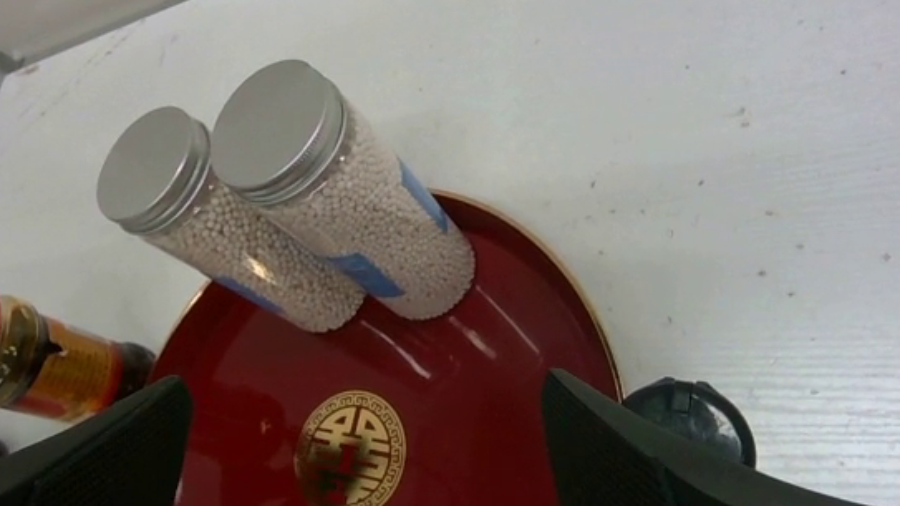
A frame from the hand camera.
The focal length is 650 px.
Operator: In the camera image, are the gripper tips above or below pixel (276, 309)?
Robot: Below.
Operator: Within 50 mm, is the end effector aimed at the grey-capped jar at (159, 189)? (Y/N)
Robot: N.
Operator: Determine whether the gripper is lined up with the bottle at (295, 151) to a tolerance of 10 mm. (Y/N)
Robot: N.
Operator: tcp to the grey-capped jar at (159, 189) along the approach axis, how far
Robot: About 128 mm.
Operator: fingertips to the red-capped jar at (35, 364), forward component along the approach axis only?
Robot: About 127 mm.
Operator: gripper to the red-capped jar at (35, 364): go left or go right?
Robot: Left.
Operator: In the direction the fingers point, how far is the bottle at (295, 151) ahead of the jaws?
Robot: About 113 mm.
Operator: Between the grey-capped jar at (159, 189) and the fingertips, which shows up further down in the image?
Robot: The fingertips.
